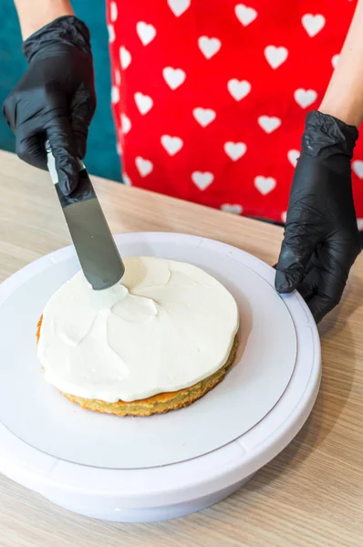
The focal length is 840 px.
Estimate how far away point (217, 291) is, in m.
0.729
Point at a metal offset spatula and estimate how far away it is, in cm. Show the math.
Pixel: (89, 231)
Opposite edges: (47, 141), (111, 285)
Span in pixels = √((111 - 47)² + (285 - 141)²) = 158 px
Physical span ≈ 13.6 cm
Depth = focal length · physical span / span in pixels = 840 · 13.6 / 158 = 72.3 cm
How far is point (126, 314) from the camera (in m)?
0.695
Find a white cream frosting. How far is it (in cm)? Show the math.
Pixel: (137, 332)
Opposite edges: (38, 354), (237, 310)
Span in pixels = √((237 - 38)² + (354 - 310)²) = 204 px
Physical span ≈ 16.6 cm
Depth = focal length · physical span / span in pixels = 840 · 16.6 / 204 = 68.4 cm
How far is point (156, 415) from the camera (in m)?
0.653
